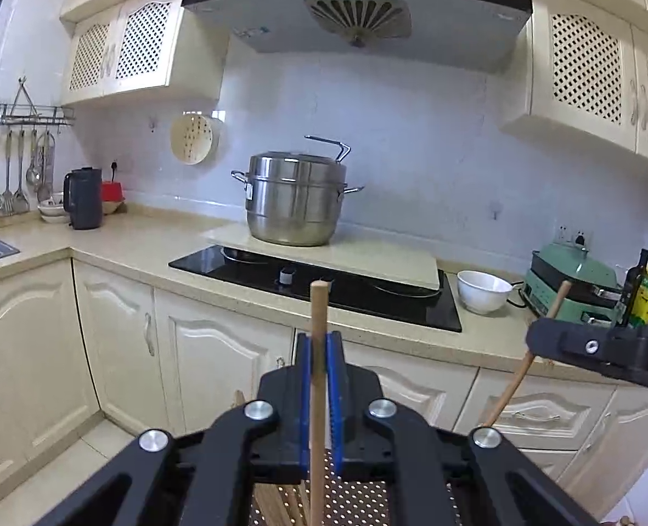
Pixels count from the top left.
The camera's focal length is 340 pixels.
Q: Find the depth of the spot at pixel <90, 164>. Reply in plain English.
A: Measured from the camera, the spot at pixel <90, 164> is 1.417 m away.
Q: Find the depth of the spot at pixel <499, 58>. Reply in plain English.
A: Measured from the camera, the spot at pixel <499, 58> is 0.822 m away.
Q: Find the depth of the spot at pixel <477, 365>. Reply in plain English.
A: Measured from the camera, the spot at pixel <477, 365> is 0.632 m away.
Q: Find the depth of the spot at pixel <455, 159>. Reply in plain English.
A: Measured from the camera, the spot at pixel <455, 159> is 1.078 m away.
Q: Find the depth of the spot at pixel <409, 126>. Reply in plain English.
A: Measured from the camera, the spot at pixel <409, 126> is 1.092 m away.
Q: Find the depth of the spot at pixel <411, 210>. Reply in plain English.
A: Measured from the camera, the spot at pixel <411, 210> is 1.165 m away.
Q: From where this photo was taken, how far away is the spot at pixel <191, 25>? Reply in plain English.
A: From the viewpoint of this photo, the spot at pixel <191, 25> is 0.933 m away.
Q: Not the pixel distance, the real one: how far is the spot at pixel <499, 58> from the spot at pixel <411, 210>? Reply in plain English.
A: Taking depth into account, the spot at pixel <499, 58> and the spot at pixel <411, 210> are 0.626 m apart.
